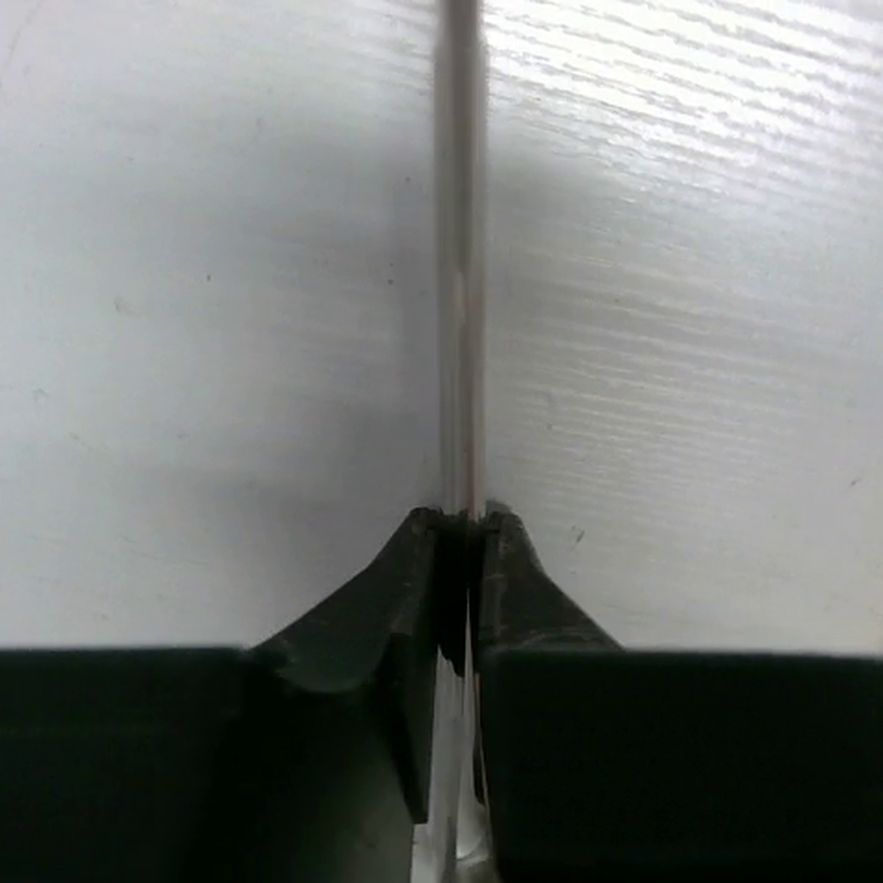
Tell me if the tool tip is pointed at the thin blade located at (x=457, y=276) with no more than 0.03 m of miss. Nope
